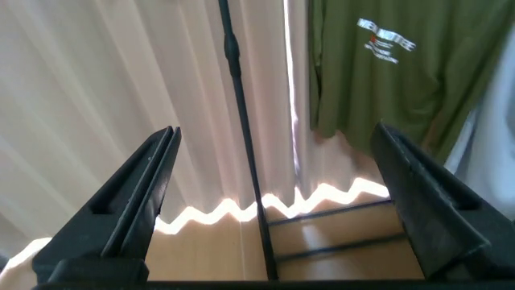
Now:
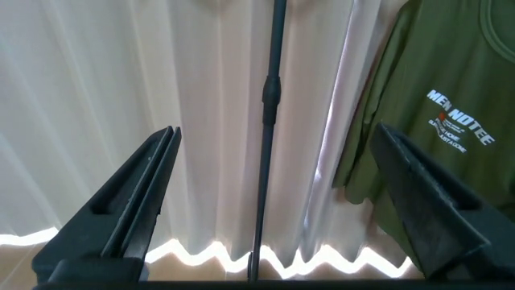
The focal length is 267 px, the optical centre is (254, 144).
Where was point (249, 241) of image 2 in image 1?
[253, 192]
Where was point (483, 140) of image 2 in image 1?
[407, 47]
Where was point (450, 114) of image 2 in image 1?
[378, 35]
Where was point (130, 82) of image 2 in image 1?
[115, 72]
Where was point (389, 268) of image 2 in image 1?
[380, 189]
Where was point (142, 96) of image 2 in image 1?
[128, 82]
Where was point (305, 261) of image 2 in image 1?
[305, 198]
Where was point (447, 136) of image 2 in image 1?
[381, 54]
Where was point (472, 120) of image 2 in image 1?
[395, 34]
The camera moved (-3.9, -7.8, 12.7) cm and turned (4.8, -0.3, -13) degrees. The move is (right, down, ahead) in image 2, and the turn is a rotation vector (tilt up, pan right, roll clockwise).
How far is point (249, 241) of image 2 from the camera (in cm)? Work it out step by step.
Same point in image 1: (253, 192)
Lens distortion: small
Without the rotation = (253, 192) rotated by (-4.8, 0.3, 13) degrees = (241, 214)
Parallax in y = 214 - 241 = -27 px
Pixels from centre = 214 - 144 = 70 px
Depth = (focal length * move down - pixels from centre * move ahead) / parallax = (267 * (-7.8) - 70 * 12.7) / (-27) = (-2082.6 - 889) / (-27) = -2971.6 / (-27) = 110.1 cm
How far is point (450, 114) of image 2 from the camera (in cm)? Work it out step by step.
Same point in image 1: (378, 35)
Lens distortion: small
Without the rotation = (378, 35) rotated by (-4.8, 0.3, 13) degrees = (395, 90)
Parallax in x = 395 - 450 = -55 px
Pixels from centre = 395 - 254 = 141 px
Depth = (focal length * move right - pixels from centre * move ahead) / parallax = (267 * (-3.9) - 141 * 12.7) / (-55) = (-1041.3 - 1790.7) / (-55) = -2832 / (-55) = 51.5 cm
